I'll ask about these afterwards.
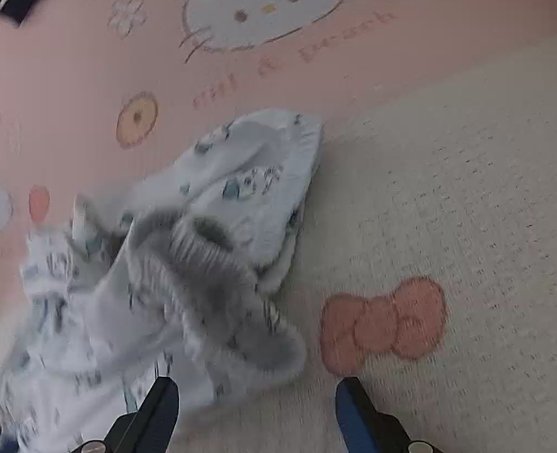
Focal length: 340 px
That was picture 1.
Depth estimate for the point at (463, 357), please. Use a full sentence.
The photo places the point at (463, 357) at a depth of 10.9 centimetres.
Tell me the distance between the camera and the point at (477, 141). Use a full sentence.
Looking through the camera, the point at (477, 141) is about 15.8 centimetres away.
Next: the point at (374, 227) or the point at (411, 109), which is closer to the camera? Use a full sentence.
The point at (374, 227) and the point at (411, 109) differ in depth, and the closer of them is the point at (374, 227).
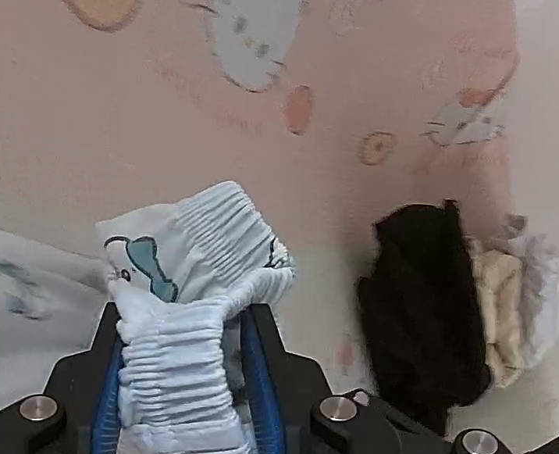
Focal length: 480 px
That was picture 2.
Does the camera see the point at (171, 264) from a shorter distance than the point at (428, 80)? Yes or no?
yes
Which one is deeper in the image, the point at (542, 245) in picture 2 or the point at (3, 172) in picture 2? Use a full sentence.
Comparing how far the point at (3, 172) in picture 2 and the point at (542, 245) in picture 2 are from the camera, the farther is the point at (542, 245) in picture 2.
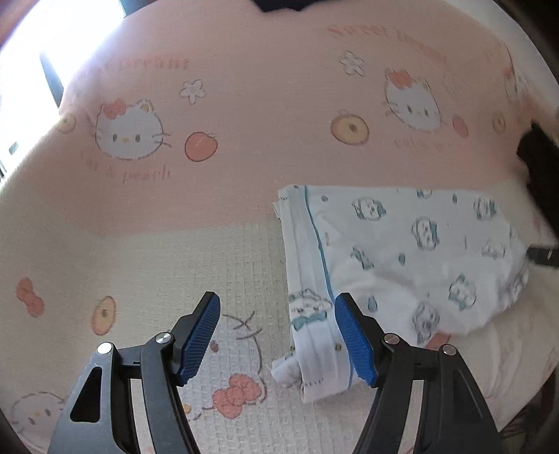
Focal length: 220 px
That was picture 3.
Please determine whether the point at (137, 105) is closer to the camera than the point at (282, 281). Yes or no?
no
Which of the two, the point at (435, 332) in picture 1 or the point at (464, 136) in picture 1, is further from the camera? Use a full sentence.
Out of the point at (435, 332) in picture 1 and the point at (464, 136) in picture 1, the one further from the camera is the point at (464, 136) in picture 1.
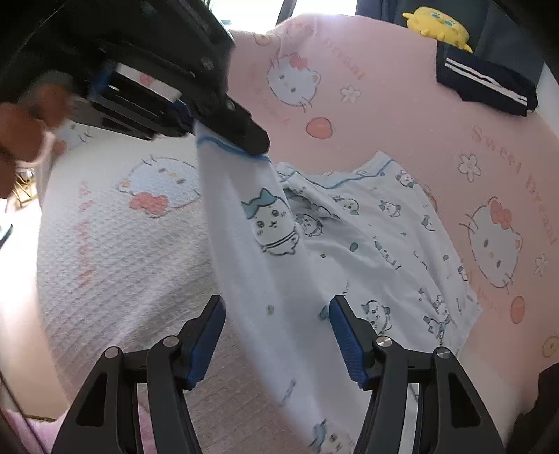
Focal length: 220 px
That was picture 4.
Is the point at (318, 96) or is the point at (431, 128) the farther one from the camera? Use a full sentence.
Measured from the camera, the farther of the point at (318, 96) and the point at (431, 128) is the point at (318, 96).
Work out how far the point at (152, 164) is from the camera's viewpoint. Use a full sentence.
Seen from the camera, the point at (152, 164) lies at a depth of 25.6 centimetres.
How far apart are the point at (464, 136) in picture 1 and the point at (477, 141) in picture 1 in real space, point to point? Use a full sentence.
The point at (464, 136) in picture 1 and the point at (477, 141) in picture 1 are 0.8 centimetres apart.
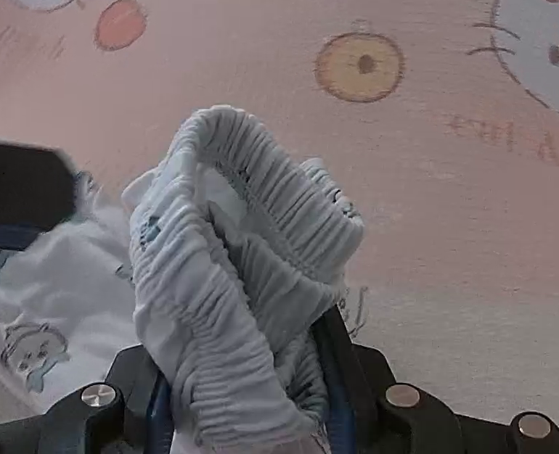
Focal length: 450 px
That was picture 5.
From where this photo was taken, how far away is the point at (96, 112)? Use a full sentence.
The distance between the camera and the point at (96, 112) comes out to 38.3 centimetres.
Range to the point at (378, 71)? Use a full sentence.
The distance from the camera to the point at (378, 71) is 33.7 centimetres.
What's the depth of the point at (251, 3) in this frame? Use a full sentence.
The z-distance from the camera to the point at (251, 3) is 38.3 centimetres.
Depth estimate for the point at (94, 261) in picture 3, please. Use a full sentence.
The z-distance from the camera to the point at (94, 261) in picture 3 is 26.6 centimetres.
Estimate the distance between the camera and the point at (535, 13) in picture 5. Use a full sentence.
The point at (535, 13) in picture 5 lies at roughly 30.6 centimetres from the camera.
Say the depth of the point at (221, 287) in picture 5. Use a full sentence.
Along the camera's viewing axis, the point at (221, 287) in picture 5 is 9.1 centimetres out.
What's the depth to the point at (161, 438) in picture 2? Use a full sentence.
The point at (161, 438) in picture 2 appears at a camera distance of 10.1 centimetres.
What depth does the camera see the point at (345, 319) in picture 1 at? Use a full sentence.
Seen from the camera, the point at (345, 319) in picture 1 lies at a depth of 14.5 centimetres.
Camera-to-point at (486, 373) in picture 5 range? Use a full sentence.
The depth of the point at (486, 373) in picture 5 is 20.9 centimetres.
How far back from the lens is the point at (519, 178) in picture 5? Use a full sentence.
The camera is separated from the point at (519, 178) in picture 5 by 28.6 centimetres.
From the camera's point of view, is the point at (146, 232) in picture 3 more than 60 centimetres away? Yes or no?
no
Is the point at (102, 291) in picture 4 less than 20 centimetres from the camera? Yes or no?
yes
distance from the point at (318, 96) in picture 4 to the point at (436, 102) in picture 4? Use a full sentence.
Measured point to point, the point at (318, 96) in picture 4 and the point at (436, 102) in picture 4 are 28.9 centimetres apart.
